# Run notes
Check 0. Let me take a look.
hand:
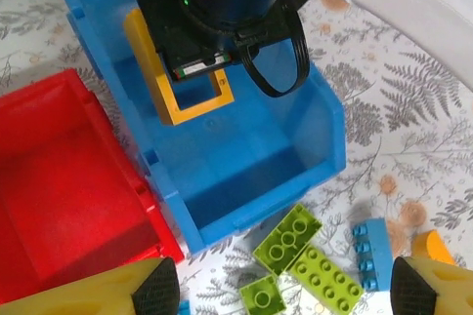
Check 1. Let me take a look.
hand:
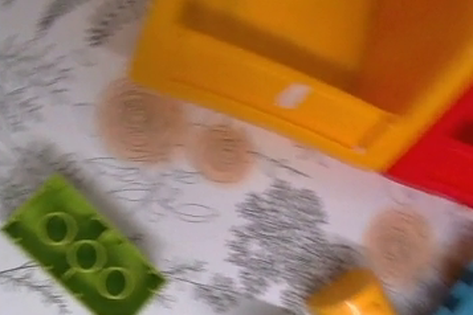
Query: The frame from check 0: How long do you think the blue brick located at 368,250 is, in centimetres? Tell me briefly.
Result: Measured along its longest side, the blue brick located at 368,250 is about 6.2 centimetres.
